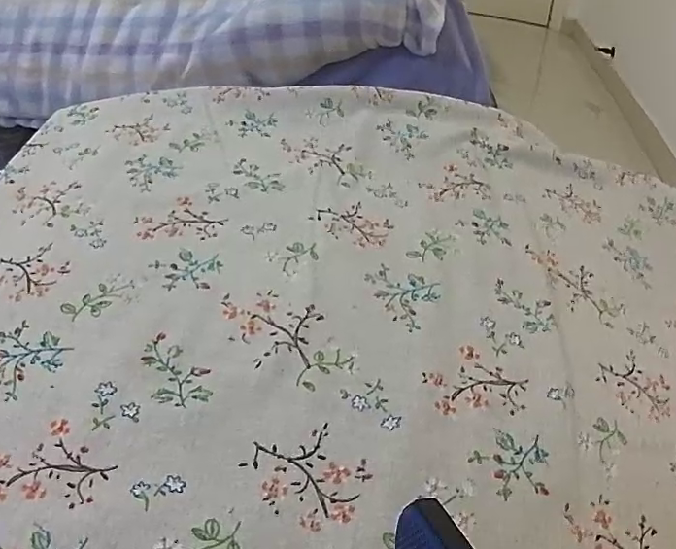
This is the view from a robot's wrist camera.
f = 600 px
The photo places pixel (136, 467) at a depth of 0.239 meters.
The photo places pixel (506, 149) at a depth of 0.512 meters.
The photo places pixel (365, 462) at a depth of 0.260 meters.
